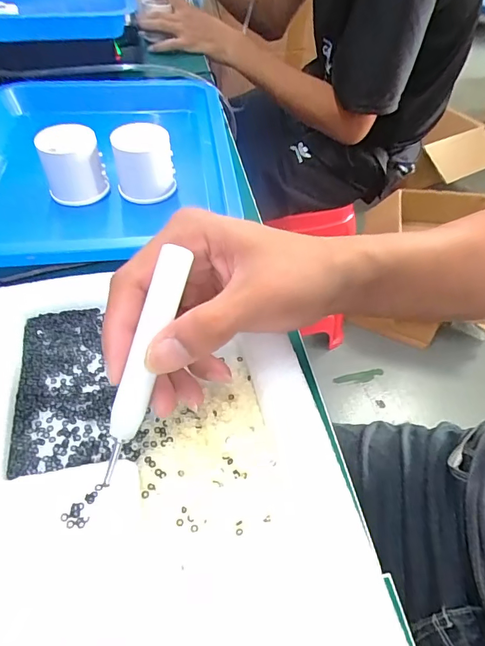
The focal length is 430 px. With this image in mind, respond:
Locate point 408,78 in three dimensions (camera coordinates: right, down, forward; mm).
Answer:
(259, -382, 668)

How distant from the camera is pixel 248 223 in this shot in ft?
0.759

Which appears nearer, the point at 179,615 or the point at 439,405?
the point at 179,615

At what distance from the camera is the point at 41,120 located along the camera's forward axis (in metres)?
0.532

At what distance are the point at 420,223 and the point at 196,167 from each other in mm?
1037

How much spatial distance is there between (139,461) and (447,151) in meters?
1.897

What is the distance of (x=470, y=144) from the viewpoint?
68.28 inches

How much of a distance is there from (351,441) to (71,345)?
1.064 feet

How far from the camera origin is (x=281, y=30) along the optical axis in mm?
987

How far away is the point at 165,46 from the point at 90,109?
9.90 inches

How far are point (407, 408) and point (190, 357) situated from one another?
3.466 ft

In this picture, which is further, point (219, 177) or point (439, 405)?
point (439, 405)

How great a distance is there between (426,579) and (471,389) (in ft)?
3.150

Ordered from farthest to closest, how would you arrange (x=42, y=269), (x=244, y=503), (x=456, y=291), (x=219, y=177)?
(x=219, y=177) → (x=42, y=269) → (x=456, y=291) → (x=244, y=503)

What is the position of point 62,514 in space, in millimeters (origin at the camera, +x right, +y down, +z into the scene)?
(-81, 86, 193)

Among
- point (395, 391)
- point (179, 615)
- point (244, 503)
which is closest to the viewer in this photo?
point (179, 615)

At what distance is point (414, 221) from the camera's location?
1.414 metres

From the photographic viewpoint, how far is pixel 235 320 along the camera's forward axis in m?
0.191

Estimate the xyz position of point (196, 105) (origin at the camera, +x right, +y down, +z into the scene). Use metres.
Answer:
(-0.058, -0.275, 0.541)

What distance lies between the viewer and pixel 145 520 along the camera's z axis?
0.207 metres

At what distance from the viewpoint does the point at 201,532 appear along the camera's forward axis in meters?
0.205

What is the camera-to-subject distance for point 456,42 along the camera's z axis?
698 mm

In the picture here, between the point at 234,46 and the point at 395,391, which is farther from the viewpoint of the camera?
the point at 395,391
